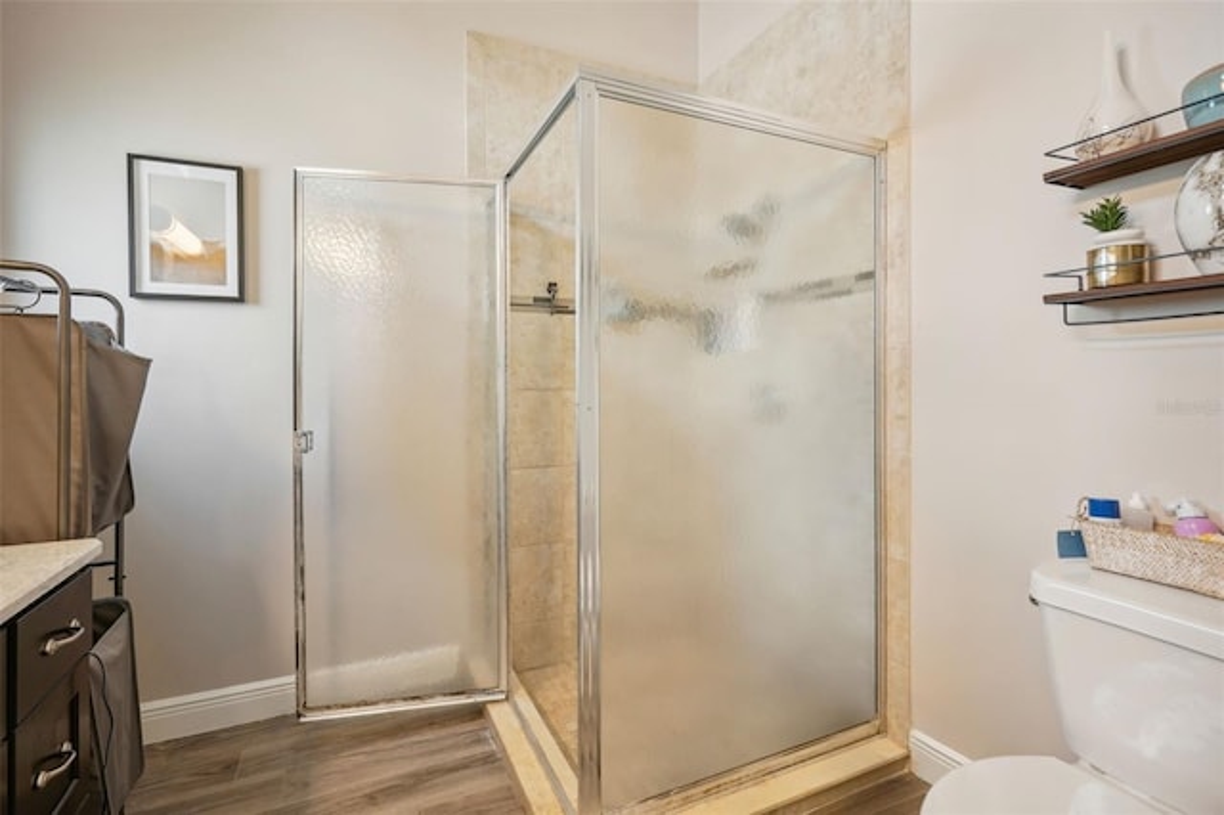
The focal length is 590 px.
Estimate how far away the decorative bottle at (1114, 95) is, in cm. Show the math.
Edge pixels: (1111, 33), (1075, 159)
Physical size: about 26.6 cm
Size in the image = sqrt((1111 - 1075)^2 + (159 - 33)^2) = 131 px
Distance = focal length * physical size / size in the image = 590 * 26.6 / 131 = 119.8 cm
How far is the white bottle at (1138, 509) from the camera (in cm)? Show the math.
Edge pixels: (1138, 492), (1138, 530)
Physical size: about 7.7 cm
Size in the image = 530 - 492 = 38 px
Distance = focal length * physical size / size in the image = 590 * 7.7 / 38 = 119.6 cm
